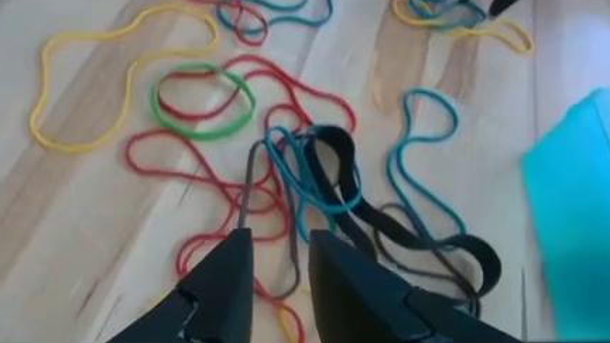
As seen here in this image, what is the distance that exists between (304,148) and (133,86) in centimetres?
10.7

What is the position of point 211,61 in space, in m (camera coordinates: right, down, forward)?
(-0.061, -0.070, 0.290)

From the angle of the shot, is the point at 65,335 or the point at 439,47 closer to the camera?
the point at 65,335

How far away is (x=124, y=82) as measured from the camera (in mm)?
259

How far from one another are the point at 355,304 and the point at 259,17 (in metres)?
0.282

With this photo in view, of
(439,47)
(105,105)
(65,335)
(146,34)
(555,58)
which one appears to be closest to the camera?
(65,335)

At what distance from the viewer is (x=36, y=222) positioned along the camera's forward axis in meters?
0.204

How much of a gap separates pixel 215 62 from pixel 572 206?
23.7cm

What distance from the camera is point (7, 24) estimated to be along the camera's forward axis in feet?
0.812

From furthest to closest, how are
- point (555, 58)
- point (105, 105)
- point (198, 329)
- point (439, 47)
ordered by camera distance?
point (555, 58) → point (439, 47) → point (105, 105) → point (198, 329)

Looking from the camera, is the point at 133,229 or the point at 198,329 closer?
the point at 198,329

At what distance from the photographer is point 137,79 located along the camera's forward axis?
263 millimetres

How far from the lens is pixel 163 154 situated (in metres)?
0.247

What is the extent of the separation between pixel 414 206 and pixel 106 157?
185 mm

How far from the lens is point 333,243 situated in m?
0.098

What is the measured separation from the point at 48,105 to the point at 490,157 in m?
0.291

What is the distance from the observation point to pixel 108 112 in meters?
0.246

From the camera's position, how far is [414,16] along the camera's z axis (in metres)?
0.393

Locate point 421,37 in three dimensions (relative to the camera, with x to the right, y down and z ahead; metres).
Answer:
(0.092, -0.107, 0.382)

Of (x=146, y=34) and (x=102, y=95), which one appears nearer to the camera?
(x=102, y=95)

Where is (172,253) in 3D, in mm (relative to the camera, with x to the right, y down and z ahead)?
(-66, 41, 223)

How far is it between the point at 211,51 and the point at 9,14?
0.399ft

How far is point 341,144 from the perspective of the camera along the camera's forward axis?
283 mm
